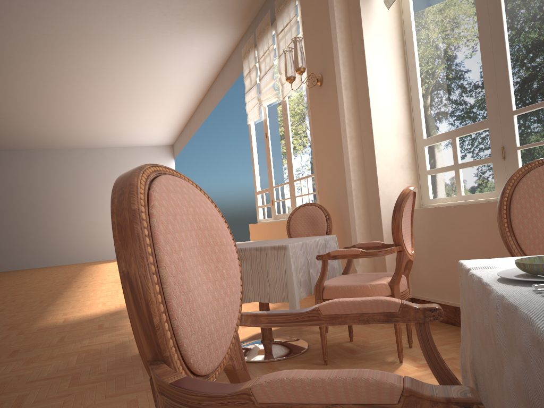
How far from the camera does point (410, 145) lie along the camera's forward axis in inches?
143

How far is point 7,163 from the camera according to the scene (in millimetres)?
15783

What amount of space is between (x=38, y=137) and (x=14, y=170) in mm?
2399

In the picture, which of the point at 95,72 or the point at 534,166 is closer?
the point at 534,166

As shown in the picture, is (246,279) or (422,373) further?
(246,279)

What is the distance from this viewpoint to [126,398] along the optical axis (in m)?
2.34

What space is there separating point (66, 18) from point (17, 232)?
11135 mm

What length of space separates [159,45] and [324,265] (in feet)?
22.1

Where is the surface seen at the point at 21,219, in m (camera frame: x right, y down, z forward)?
(-8.41, 0.32, 15.82)

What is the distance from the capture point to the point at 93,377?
2.75 meters

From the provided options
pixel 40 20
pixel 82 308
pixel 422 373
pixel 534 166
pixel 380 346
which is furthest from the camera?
pixel 40 20

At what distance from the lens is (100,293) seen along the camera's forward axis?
6.87 metres

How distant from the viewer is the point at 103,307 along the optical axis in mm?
5433

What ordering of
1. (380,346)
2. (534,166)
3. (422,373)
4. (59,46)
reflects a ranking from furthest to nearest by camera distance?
(59,46)
(380,346)
(422,373)
(534,166)

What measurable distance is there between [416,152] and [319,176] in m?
0.89

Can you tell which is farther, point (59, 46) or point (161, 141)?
point (161, 141)

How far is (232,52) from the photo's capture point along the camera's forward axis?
342 inches

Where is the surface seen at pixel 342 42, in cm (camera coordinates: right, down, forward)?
(56, -131, 370)

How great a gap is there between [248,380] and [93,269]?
1234 cm

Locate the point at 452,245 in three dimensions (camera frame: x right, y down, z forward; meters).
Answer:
(1.19, 0.24, 3.09)

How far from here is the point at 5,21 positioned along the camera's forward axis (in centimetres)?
671

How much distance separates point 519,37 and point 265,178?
15.8 ft

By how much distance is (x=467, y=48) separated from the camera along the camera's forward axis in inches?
120
